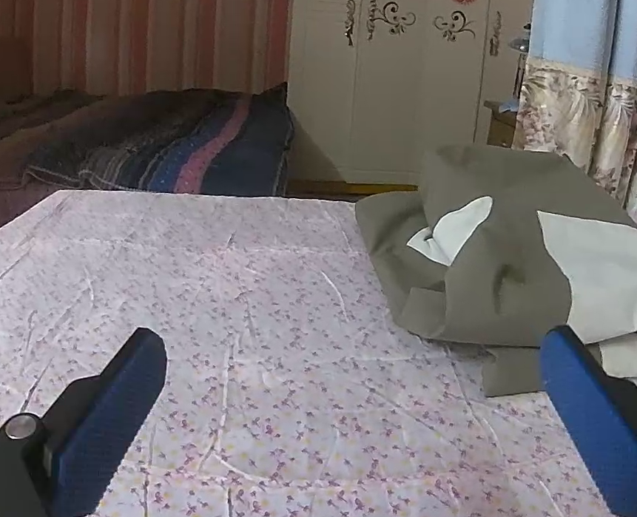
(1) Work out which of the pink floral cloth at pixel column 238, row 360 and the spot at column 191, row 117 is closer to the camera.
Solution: pink floral cloth at pixel column 238, row 360
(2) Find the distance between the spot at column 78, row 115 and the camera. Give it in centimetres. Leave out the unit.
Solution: 215.3
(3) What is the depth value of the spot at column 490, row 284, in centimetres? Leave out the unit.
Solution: 28.5
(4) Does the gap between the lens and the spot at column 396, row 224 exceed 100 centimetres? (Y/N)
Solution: N
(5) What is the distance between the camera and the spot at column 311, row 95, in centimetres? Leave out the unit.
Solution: 263.0
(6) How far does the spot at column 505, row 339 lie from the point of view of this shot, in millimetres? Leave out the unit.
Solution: 292
